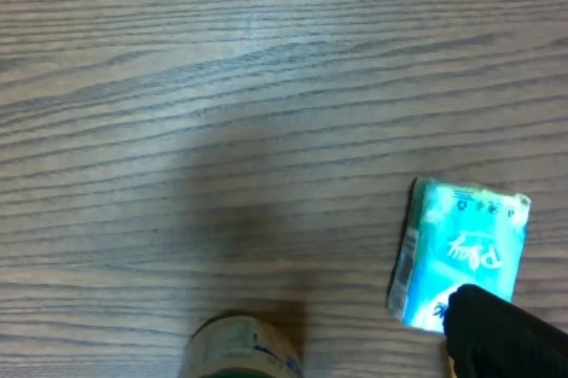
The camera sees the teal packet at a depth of 22.2 centimetres.
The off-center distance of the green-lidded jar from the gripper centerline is 0.6 centimetres right.
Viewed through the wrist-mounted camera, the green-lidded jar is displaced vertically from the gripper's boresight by 10.0 centimetres down.
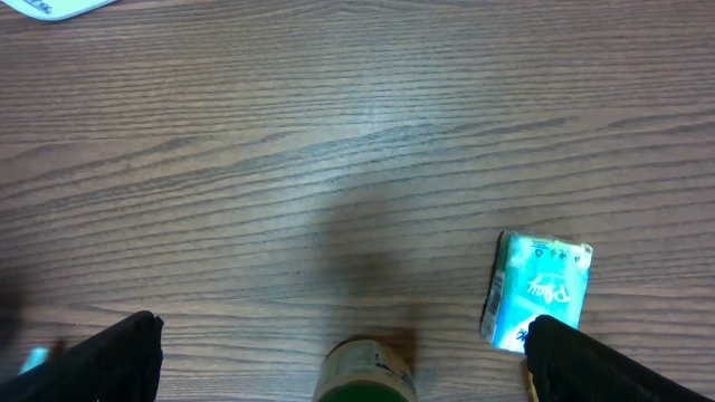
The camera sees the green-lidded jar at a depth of 20.0 centimetres.
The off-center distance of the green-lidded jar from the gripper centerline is 0.6 centimetres right.
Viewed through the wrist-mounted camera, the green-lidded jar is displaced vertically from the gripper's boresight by 10.0 centimetres down.
